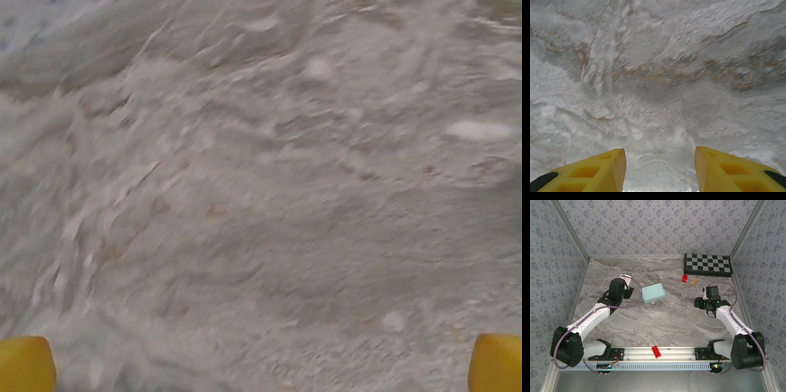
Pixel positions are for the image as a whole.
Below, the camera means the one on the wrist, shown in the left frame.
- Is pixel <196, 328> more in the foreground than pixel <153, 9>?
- Yes.
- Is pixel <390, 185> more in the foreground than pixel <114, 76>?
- Yes.
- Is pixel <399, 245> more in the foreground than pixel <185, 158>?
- Yes.
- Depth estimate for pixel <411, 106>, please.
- That's 29.8 centimetres.
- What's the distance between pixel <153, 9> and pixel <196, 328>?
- Straight line: 28.5 centimetres.
